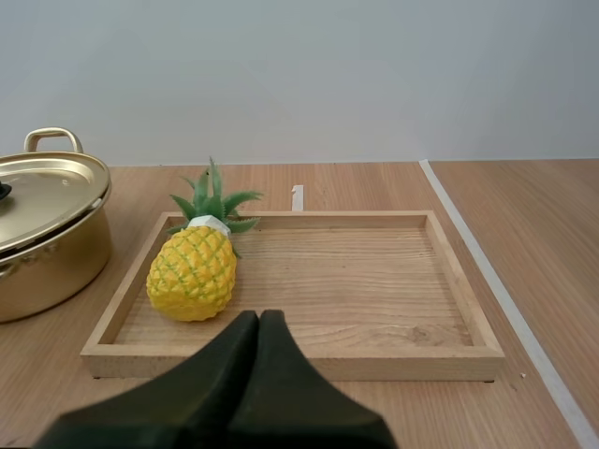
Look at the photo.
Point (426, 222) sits 339 mm from the camera.
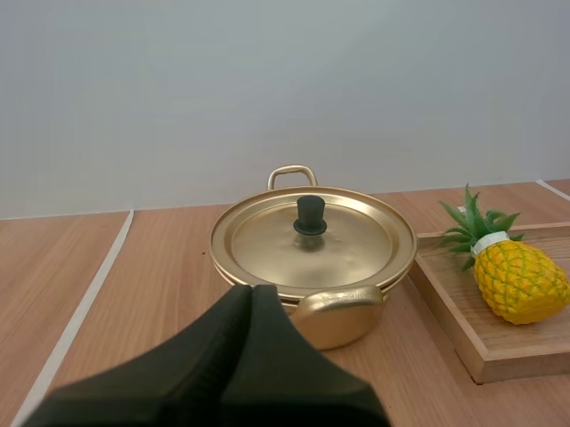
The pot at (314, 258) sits 258 mm from the camera.
